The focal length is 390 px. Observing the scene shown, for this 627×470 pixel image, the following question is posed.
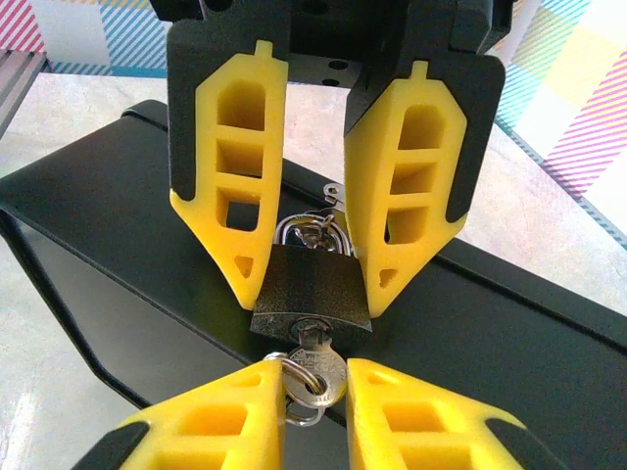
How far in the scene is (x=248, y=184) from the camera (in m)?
0.089

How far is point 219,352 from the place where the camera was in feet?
0.373

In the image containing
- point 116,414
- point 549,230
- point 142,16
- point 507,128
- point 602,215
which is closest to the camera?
point 116,414

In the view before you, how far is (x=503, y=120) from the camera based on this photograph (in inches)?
26.53

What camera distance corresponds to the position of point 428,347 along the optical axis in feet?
0.389

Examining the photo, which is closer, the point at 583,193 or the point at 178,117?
the point at 178,117

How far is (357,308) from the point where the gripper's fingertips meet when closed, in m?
0.021

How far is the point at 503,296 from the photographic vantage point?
0.451ft

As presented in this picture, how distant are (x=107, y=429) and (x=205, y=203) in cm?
22.7

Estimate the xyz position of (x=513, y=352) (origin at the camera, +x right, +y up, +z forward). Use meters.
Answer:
(0.066, -0.037, 0.122)

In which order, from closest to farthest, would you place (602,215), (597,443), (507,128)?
(597,443), (602,215), (507,128)

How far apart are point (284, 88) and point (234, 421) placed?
2.68 inches

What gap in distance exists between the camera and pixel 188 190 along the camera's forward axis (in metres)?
0.088

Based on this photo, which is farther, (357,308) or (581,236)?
(581,236)

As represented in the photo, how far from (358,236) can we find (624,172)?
1.774 ft

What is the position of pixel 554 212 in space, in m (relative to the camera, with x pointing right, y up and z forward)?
(0.316, 0.030, 0.493)

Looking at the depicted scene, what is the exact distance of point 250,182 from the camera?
0.293 feet

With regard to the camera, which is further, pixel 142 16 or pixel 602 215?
pixel 142 16

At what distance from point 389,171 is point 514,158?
1.897 ft

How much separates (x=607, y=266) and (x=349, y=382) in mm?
485

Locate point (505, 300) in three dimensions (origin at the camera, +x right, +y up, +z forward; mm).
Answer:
(70, -23, 136)

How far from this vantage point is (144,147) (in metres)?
0.170

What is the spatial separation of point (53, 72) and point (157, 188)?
60.2 centimetres

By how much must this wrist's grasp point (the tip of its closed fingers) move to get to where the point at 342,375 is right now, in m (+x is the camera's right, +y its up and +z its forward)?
(0.007, 0.001, 0.001)

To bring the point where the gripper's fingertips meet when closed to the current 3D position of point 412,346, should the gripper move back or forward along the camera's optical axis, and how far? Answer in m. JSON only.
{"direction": "forward", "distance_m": 0.025}

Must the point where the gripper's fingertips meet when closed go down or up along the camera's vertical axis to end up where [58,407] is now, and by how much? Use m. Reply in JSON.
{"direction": "down", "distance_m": 0.076}

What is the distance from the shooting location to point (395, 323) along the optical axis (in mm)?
123
